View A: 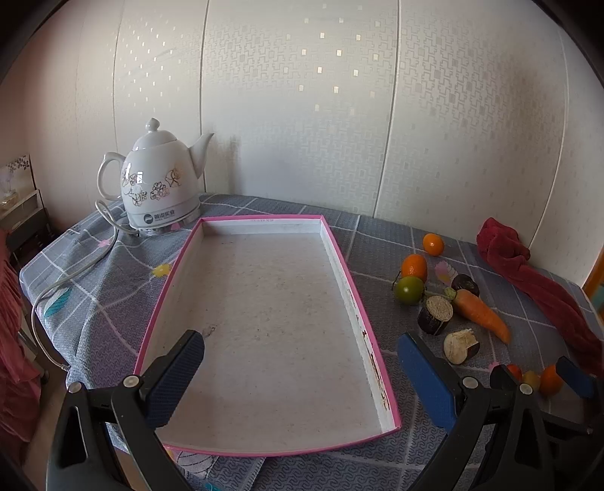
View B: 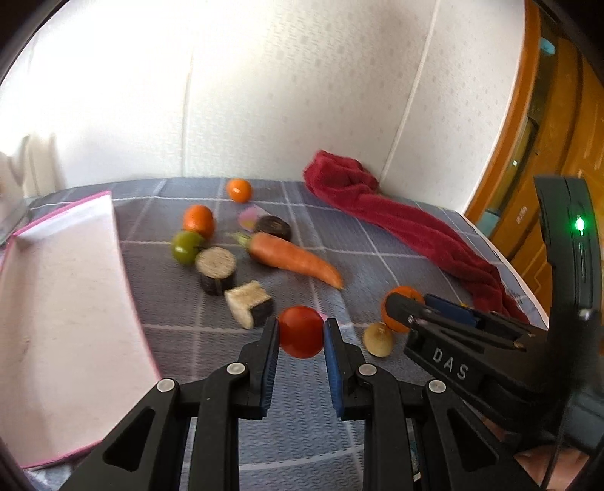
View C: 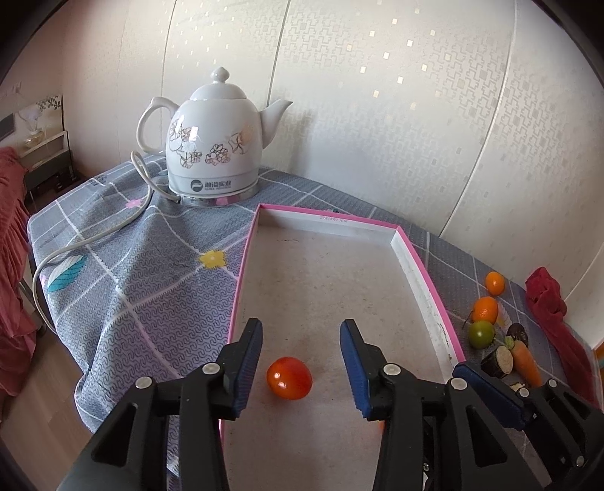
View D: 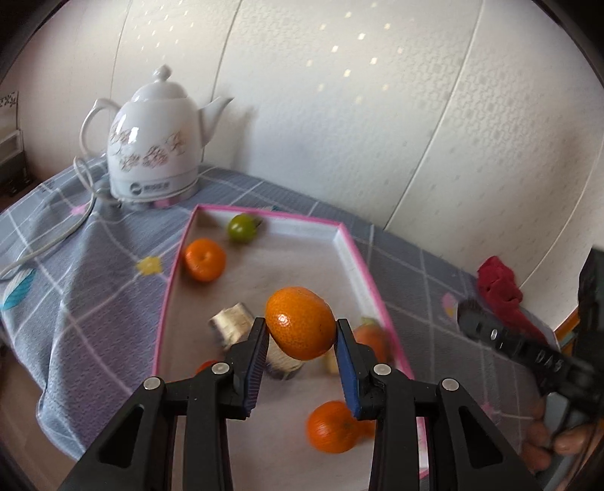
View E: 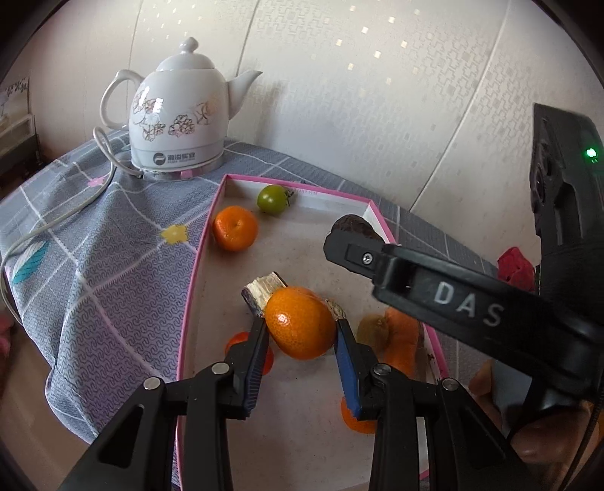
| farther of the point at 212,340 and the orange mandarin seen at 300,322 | the point at 212,340 |
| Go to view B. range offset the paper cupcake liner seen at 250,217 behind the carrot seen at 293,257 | 7.2 cm |
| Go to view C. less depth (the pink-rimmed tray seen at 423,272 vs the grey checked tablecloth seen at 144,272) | the grey checked tablecloth |
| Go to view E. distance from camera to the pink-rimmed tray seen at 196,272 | 14.9 cm |
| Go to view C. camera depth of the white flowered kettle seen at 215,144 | 24.8 cm |
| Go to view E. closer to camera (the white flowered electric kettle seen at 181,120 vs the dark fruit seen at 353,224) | the dark fruit |
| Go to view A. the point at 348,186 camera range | 41.8 cm |
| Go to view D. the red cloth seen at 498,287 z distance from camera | 28.5 cm |
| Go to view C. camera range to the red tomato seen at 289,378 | 13.2 cm |
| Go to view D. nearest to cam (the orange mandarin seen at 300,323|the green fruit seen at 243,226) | the orange mandarin |
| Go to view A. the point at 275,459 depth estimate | 11.7 cm |
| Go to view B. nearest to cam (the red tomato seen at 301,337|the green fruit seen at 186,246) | the red tomato |
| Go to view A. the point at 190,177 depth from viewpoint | 34.6 cm |
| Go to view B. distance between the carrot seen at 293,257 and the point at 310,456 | 17.2 cm |
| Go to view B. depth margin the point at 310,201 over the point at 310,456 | 25.2 cm |
